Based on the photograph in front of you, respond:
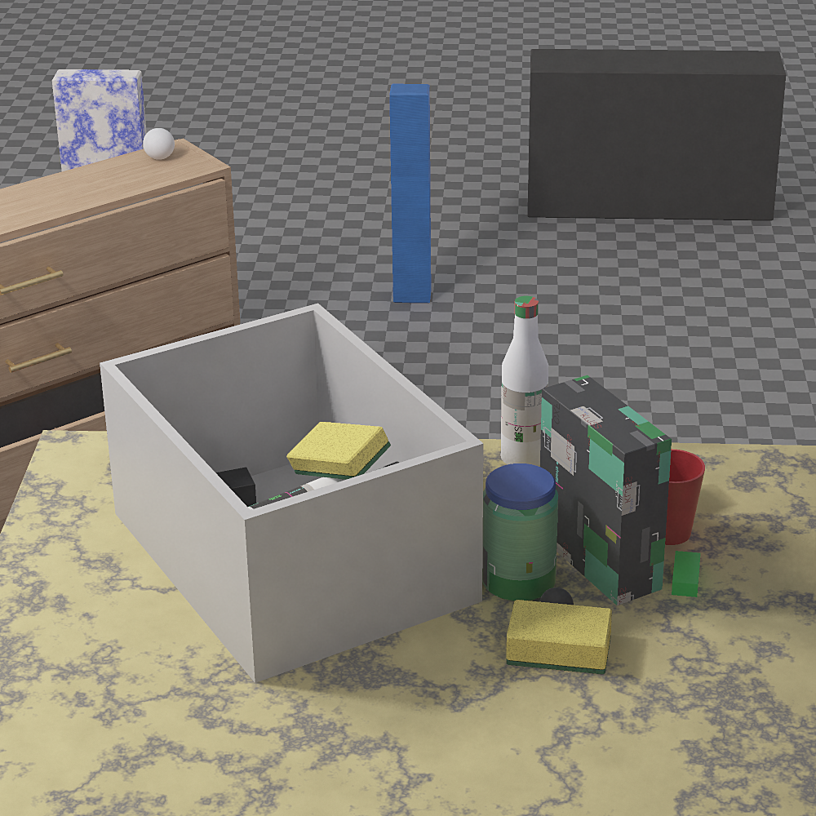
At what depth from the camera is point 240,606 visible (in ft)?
7.32

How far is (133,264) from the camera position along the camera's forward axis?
140.05 inches

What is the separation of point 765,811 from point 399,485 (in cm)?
52.8

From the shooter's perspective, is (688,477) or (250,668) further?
(688,477)

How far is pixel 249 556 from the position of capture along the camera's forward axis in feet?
7.12

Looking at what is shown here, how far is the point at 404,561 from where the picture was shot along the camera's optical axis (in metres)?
2.29

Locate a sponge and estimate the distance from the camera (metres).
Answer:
(339,450), 2.333 metres

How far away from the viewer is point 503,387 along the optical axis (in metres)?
2.60

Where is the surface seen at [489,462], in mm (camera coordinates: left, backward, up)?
(-107, -2651, -72)

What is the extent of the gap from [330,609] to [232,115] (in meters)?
3.73

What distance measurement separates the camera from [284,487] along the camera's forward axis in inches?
102.30

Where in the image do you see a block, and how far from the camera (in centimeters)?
[685,574], 239.5 centimeters

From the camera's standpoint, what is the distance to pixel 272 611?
222.2 centimetres

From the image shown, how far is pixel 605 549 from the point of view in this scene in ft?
7.75

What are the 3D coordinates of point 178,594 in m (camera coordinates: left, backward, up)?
(0.275, -2.404, -0.223)

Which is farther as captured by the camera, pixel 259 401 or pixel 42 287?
pixel 42 287

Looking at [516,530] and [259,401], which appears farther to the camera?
[259,401]

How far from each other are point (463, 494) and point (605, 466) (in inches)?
6.57

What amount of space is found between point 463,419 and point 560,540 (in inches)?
74.01
